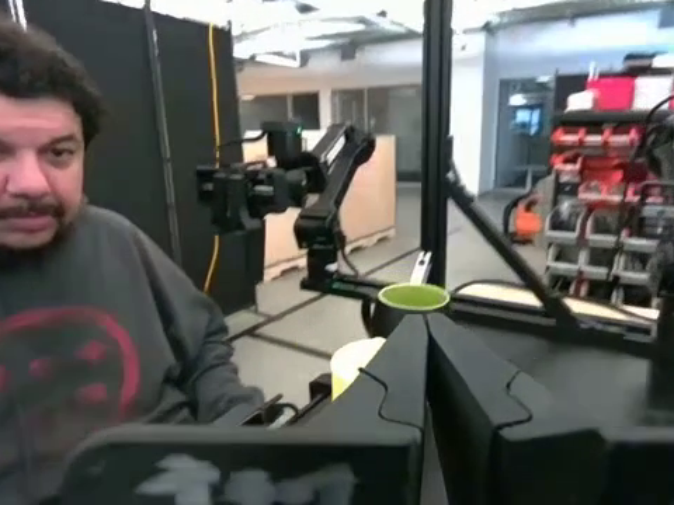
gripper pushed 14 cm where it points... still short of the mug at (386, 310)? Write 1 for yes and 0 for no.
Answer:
1
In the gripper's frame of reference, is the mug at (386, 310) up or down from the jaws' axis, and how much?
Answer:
down by 17.8 cm
